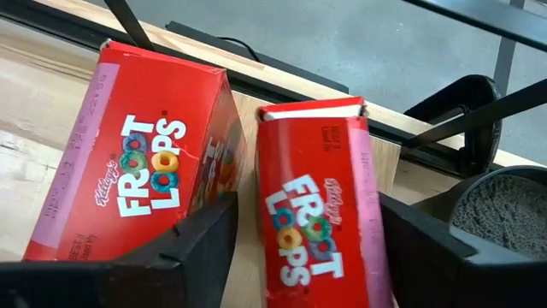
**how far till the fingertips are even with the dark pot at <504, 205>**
5.7 cm.

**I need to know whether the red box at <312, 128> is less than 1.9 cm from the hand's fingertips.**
No.

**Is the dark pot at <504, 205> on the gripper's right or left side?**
Right.

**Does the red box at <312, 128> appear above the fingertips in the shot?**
Yes.

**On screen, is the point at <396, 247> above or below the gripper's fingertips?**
Below.

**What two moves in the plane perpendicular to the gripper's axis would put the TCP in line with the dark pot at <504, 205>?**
Right by 13.3 cm and down by 3.7 cm.

